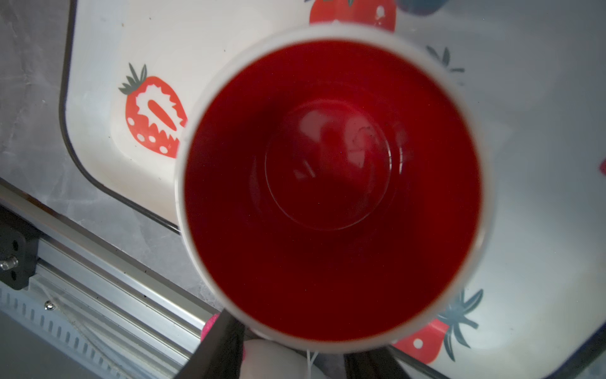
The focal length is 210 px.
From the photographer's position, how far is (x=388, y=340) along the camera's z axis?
0.060 m

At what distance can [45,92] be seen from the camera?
0.166 meters

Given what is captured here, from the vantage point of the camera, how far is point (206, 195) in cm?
7.4

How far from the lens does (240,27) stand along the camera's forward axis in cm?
12.7

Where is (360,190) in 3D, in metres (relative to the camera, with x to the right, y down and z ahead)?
(0.037, 0.004, 0.123)

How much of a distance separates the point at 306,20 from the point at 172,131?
0.359 ft

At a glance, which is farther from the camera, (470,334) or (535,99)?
(470,334)

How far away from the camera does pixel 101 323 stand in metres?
0.210

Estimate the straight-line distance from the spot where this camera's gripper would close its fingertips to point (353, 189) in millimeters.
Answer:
65

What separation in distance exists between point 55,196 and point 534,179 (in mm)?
351

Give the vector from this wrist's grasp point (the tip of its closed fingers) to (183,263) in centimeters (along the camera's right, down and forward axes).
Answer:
(-9.2, 1.2, 8.3)

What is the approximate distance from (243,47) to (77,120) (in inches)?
5.01

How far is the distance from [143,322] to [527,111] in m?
0.324

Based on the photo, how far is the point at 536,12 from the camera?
0.102m

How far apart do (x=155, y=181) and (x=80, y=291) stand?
6.26 inches

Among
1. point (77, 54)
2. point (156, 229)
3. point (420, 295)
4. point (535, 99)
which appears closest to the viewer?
point (420, 295)

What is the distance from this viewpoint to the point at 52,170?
0.182 metres

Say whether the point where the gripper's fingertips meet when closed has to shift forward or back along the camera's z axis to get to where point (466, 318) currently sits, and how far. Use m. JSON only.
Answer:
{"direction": "forward", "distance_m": 0.044}

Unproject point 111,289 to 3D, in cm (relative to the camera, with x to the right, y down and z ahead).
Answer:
(-17.4, 9.4, 20.1)

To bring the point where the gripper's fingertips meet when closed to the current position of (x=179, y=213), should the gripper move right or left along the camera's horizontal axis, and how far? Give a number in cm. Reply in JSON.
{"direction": "left", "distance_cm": 3.4}

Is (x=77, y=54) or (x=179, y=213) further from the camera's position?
(x=77, y=54)

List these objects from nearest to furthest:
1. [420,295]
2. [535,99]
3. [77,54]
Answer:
[420,295], [535,99], [77,54]

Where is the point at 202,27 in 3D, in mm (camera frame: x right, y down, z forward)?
(-57, -89, 131)

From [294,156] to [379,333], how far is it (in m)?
0.088

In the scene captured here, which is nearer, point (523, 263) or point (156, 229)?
point (523, 263)

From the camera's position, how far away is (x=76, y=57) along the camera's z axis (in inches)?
5.36

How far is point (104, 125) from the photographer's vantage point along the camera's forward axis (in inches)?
6.09
